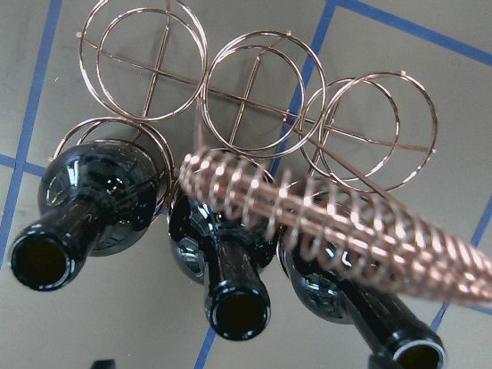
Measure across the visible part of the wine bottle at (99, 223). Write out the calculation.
Real size: about 6.7 cm
Opposite edges: (37, 196), (138, 240)
Size in pixels = sqrt((138 - 37)^2 + (240 - 196)^2) = 110 px
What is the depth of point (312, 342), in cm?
45.9
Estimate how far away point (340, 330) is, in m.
0.456
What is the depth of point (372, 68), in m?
0.389
